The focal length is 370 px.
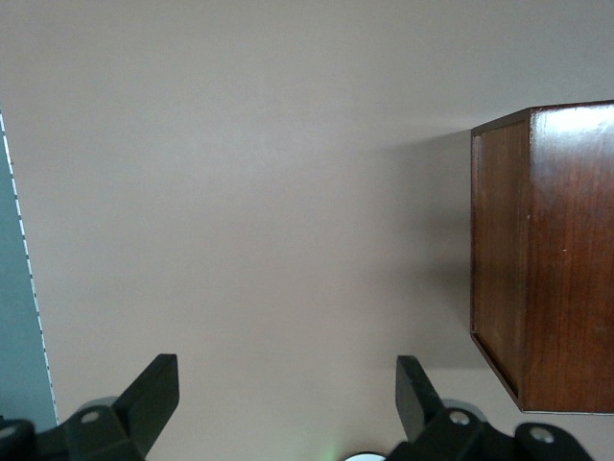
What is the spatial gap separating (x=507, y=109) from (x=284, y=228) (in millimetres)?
402

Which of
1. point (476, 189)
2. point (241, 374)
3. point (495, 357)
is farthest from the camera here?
point (241, 374)

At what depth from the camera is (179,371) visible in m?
0.721

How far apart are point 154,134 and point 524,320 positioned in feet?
2.053

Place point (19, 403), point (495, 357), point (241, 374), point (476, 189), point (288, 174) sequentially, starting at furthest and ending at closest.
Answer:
point (19, 403)
point (241, 374)
point (288, 174)
point (476, 189)
point (495, 357)

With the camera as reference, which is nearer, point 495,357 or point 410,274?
point 495,357

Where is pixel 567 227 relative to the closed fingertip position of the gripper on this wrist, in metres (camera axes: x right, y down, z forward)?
(0.283, -0.070, 0.226)

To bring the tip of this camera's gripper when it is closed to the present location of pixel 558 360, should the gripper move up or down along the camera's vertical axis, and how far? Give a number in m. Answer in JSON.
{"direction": "down", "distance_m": 0.079}

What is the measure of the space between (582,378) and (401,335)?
28.0 centimetres

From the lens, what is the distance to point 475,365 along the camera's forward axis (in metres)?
0.642

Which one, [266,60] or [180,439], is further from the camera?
[180,439]

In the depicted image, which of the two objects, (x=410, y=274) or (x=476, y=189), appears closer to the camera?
(x=476, y=189)

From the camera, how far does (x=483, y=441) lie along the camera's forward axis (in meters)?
0.097

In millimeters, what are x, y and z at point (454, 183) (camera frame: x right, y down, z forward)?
(233, -82, 598)

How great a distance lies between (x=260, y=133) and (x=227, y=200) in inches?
5.08

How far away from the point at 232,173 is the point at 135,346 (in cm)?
39.4

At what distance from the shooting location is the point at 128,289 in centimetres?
70.6

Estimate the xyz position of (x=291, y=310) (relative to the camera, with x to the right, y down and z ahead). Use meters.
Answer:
(-0.034, 0.137, 0.671)

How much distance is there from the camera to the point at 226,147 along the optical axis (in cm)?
63.7

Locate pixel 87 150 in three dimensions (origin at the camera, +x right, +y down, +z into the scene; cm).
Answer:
(-40.4, -15.3, 67.0)

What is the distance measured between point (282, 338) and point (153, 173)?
14.90 inches

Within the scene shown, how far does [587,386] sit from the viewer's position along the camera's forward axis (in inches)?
16.26

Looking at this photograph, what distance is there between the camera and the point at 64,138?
26.45 inches

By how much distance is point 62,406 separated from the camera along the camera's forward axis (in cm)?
77.0

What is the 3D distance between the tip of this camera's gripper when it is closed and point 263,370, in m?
0.572

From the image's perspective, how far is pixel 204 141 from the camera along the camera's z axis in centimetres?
64.0

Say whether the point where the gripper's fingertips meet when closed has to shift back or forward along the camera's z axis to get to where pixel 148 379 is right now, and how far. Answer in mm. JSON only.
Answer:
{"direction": "back", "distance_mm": 36}
